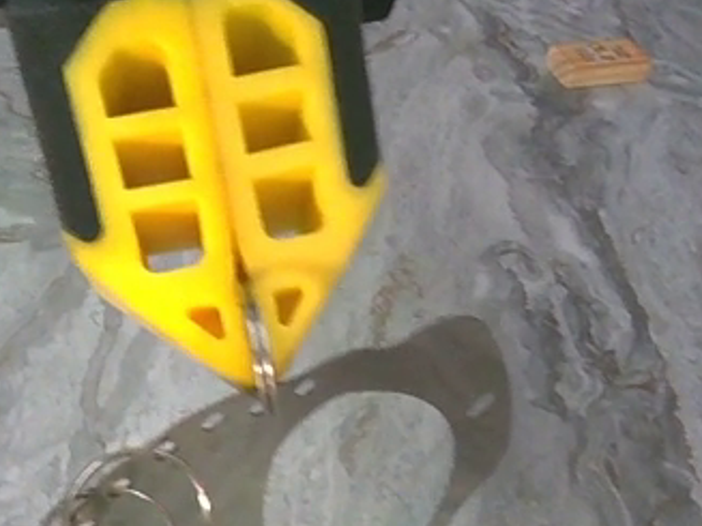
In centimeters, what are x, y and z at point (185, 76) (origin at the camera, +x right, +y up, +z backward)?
(-2.5, 2.8, -12.4)

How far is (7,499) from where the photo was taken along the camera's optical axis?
0.935 feet

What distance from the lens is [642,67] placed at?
0.556 m

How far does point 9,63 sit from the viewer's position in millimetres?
465

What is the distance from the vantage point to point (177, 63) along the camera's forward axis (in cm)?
12.4

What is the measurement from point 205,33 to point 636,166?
41.4 centimetres

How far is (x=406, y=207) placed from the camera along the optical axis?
1.424 ft

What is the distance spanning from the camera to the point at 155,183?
13.2 cm

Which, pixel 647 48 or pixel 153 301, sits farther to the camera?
pixel 647 48

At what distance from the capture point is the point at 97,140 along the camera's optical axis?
122 mm

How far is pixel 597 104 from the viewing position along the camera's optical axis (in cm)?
53.4

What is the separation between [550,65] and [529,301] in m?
0.213

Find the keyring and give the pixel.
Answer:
(477, 415)

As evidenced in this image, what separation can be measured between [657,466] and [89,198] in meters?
0.291

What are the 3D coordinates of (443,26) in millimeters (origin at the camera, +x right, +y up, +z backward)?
(60, 156, -571)

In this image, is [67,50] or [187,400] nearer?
[67,50]

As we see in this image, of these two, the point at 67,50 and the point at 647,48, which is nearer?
the point at 67,50

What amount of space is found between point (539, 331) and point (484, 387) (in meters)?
0.046
